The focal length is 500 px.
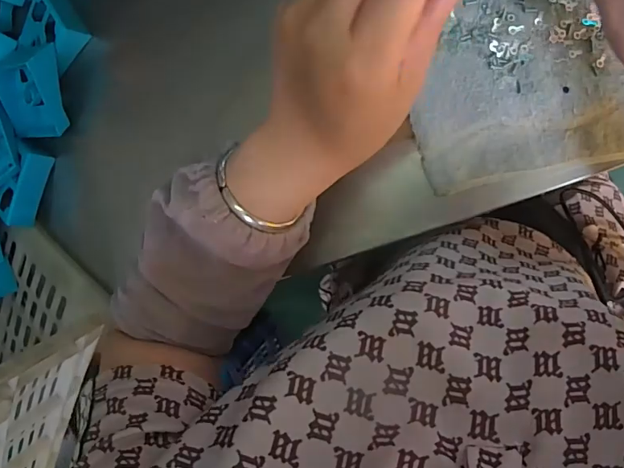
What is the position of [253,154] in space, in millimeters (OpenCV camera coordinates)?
(-30, -40, 252)

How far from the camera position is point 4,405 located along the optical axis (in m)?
0.339

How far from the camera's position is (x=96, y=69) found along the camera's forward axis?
45.5 cm

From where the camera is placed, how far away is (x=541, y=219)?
420 millimetres

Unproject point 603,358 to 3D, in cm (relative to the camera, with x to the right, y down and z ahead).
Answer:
(14.7, 6.8, 21.9)

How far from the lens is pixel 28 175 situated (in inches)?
17.57

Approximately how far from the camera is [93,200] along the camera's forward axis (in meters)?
0.471

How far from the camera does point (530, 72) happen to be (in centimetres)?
32.4

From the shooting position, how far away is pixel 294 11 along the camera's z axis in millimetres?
193

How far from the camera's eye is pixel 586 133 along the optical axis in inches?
13.07

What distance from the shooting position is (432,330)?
261 millimetres

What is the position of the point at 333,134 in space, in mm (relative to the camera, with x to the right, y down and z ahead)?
(9, -43, 212)
